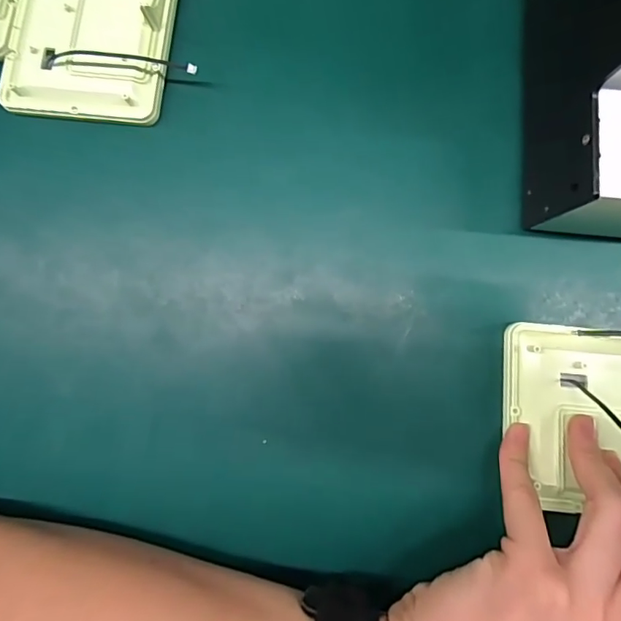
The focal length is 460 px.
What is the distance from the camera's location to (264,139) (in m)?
0.293

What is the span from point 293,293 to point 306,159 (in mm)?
88

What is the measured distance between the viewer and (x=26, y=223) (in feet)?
0.949

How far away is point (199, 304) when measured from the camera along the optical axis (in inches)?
11.16

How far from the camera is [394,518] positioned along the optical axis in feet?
0.918

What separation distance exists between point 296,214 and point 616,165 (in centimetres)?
17.5

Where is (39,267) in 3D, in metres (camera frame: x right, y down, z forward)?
(-0.166, -0.029, 0.287)

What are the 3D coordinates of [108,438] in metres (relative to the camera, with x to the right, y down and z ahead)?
(-0.113, 0.068, 0.279)

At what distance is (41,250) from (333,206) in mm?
182

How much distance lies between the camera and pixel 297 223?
0.290 metres

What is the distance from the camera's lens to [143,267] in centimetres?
28.6

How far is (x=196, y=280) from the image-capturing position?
0.939 ft

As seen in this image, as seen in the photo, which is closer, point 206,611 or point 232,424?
point 206,611

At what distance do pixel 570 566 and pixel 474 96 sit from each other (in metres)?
0.257

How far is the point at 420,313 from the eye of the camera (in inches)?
11.24

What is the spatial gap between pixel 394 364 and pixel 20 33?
317 mm

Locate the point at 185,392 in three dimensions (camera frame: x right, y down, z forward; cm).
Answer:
(-7.2, 4.4, 28.1)

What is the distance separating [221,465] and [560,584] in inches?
6.67

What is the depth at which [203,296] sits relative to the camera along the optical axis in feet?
0.934

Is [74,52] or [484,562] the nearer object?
[484,562]

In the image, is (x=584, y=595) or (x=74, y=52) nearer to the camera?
(x=584, y=595)
